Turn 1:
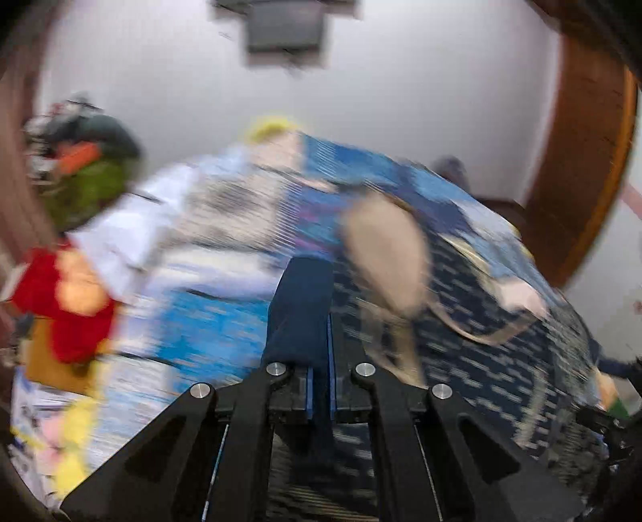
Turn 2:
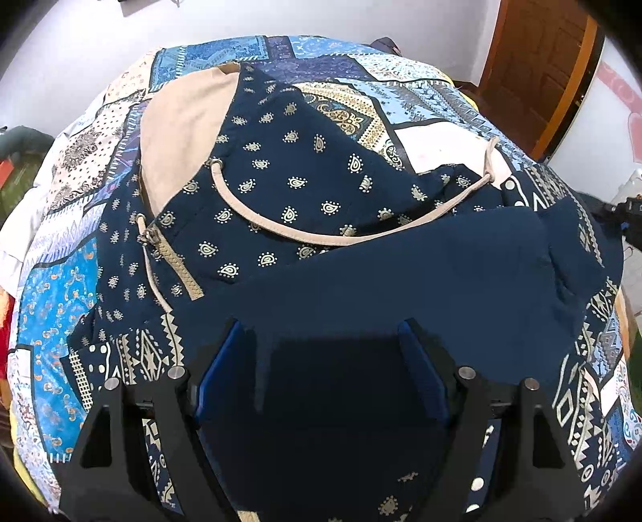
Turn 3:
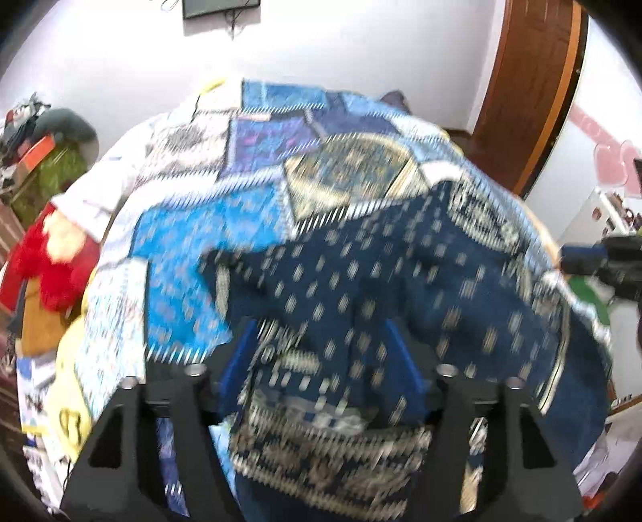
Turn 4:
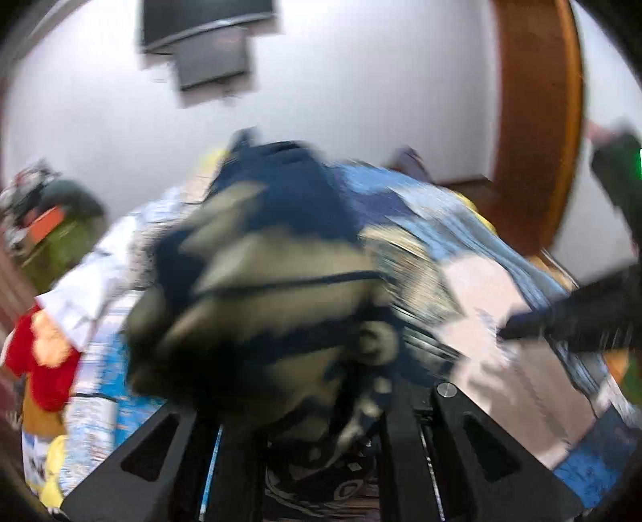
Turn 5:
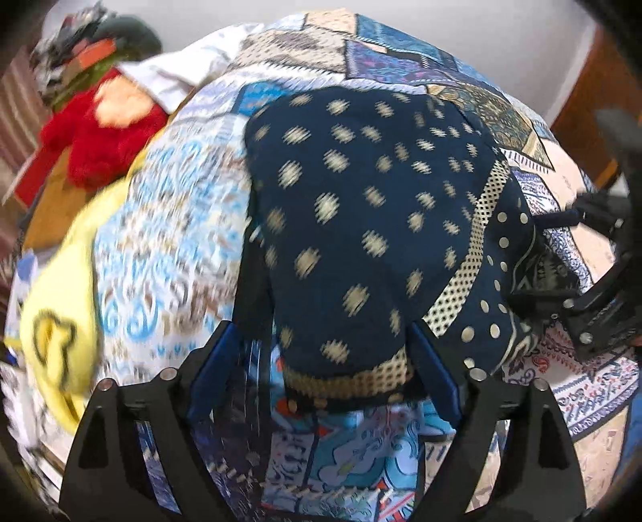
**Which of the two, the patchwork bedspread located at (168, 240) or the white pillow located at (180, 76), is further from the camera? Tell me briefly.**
The white pillow is deeper.

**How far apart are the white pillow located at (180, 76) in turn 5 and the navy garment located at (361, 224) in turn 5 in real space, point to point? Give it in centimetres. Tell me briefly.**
Estimated: 44.4 cm.

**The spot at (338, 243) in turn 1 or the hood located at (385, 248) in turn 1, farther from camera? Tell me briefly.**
The more distant is the spot at (338, 243) in turn 1.

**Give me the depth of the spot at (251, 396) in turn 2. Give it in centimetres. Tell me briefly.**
Maybe 10.8 cm.

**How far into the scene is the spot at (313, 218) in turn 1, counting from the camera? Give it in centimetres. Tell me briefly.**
Estimated at 51.6 cm.

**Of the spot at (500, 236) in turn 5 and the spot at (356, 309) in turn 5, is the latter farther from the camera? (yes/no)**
No.

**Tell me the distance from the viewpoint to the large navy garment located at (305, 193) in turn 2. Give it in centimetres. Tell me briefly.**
15.0 cm or so.

